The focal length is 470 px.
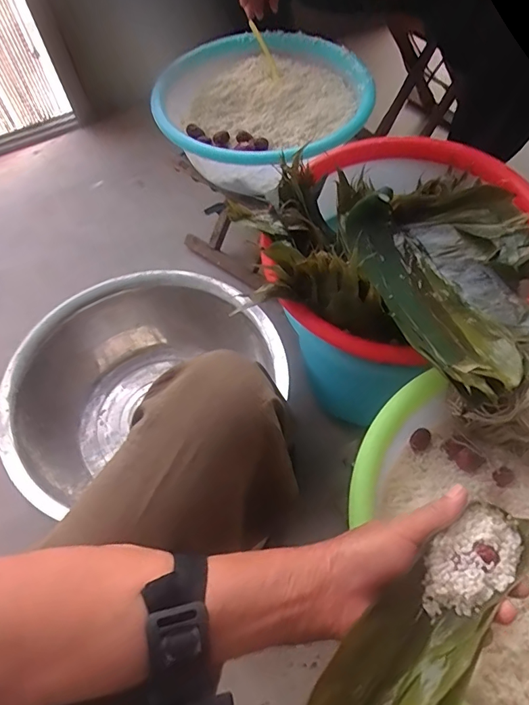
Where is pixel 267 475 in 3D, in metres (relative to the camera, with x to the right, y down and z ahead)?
(0.002, 0.100, 0.385)

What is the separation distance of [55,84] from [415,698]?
8.235ft

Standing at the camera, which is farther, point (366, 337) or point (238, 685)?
point (238, 685)

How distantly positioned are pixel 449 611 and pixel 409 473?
0.661ft

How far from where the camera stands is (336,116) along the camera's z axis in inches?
33.90

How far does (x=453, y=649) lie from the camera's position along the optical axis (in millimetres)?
291

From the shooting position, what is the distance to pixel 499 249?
1.997 ft

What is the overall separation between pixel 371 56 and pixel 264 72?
15.21 inches

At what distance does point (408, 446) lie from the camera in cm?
53.3

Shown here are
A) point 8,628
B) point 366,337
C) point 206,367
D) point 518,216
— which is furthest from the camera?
point 518,216

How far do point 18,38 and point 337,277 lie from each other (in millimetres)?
1838

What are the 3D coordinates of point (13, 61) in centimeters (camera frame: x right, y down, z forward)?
(-95.4, -110.6, 179.0)

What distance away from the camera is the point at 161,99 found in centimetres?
87.9

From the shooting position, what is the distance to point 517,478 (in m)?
0.507

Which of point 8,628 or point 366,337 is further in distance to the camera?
point 366,337

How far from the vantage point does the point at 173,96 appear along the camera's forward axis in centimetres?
88.5

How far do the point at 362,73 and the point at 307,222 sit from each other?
0.428 m

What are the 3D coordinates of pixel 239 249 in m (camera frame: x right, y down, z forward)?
(-0.059, -0.246, 1.124)

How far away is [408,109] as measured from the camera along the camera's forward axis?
4.727 feet

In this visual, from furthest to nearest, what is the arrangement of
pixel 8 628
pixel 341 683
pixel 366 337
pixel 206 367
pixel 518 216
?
pixel 518 216 > pixel 366 337 > pixel 206 367 > pixel 341 683 > pixel 8 628

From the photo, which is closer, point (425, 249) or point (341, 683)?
point (341, 683)

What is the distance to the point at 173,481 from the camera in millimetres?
336

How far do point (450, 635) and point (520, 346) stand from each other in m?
0.316
